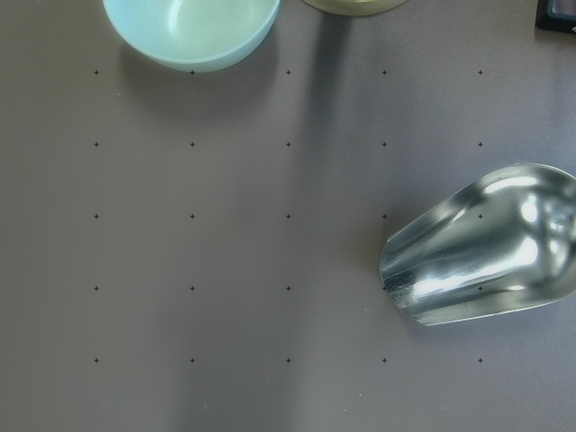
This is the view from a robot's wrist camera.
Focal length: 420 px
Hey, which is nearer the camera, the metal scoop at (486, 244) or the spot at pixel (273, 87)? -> The metal scoop at (486, 244).
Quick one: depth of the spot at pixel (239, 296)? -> 326 millimetres.
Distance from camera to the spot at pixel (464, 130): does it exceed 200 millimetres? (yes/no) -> Yes.
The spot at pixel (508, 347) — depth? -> 311 millimetres.
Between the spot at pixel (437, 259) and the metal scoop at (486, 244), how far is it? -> 34 millimetres.
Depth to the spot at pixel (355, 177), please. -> 331 millimetres.
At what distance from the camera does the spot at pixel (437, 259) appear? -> 299 millimetres.
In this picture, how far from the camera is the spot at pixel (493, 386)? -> 309 millimetres.
